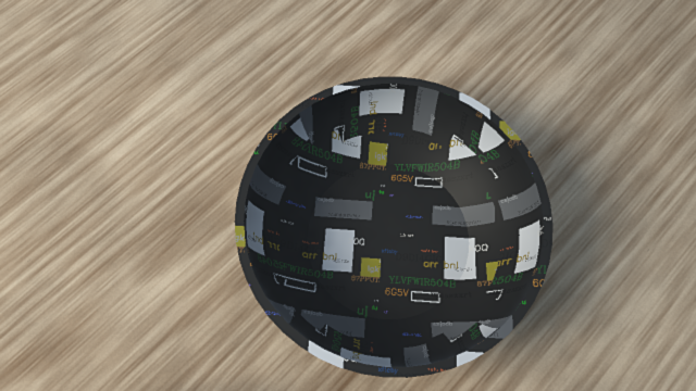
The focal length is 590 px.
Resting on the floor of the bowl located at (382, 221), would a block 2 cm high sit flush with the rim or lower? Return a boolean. True
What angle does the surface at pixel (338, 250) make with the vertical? 90 deg
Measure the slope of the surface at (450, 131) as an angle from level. 57 deg
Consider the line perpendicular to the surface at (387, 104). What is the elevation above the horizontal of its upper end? 24 deg
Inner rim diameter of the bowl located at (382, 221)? 12 cm
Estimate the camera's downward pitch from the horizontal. 69 deg
